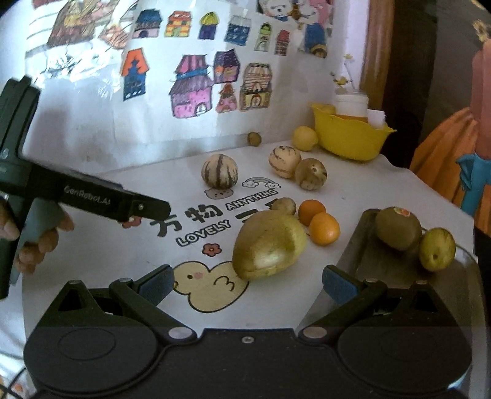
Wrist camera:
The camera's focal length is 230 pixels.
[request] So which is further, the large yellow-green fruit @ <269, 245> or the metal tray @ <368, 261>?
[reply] the metal tray
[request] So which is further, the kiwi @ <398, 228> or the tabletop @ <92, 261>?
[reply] the kiwi
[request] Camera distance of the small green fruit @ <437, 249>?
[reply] 18.6 cm
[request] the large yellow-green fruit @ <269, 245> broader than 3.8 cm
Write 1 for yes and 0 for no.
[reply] 1
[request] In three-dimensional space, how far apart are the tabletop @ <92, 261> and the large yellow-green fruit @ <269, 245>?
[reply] 17.2 cm
